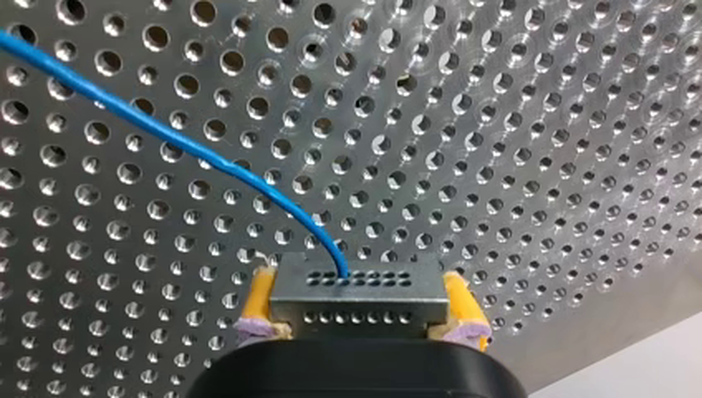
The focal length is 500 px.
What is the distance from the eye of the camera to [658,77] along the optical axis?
0.780 feet

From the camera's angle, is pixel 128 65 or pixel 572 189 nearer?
pixel 128 65

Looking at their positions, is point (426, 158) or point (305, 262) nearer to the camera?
point (305, 262)

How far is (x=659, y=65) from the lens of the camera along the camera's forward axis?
0.235 metres

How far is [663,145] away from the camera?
10.18 inches

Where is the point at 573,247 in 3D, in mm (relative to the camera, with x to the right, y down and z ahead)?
(124, 20, 281)

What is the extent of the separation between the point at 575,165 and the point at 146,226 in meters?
0.208

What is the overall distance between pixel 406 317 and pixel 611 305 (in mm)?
250

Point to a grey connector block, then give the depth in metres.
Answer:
(356,287), 0.116 metres

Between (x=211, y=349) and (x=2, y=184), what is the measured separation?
0.403 feet

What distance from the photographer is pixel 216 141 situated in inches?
8.20

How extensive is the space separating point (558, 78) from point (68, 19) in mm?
201

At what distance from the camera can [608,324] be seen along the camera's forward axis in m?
0.321

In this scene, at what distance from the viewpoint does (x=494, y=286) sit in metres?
0.283

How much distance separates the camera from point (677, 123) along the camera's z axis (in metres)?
0.253

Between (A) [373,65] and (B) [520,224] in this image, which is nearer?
(A) [373,65]

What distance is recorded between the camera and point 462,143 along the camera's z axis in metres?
0.233

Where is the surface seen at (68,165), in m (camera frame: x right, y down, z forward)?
(-0.114, -0.019, 0.201)

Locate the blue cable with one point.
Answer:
(164, 138)
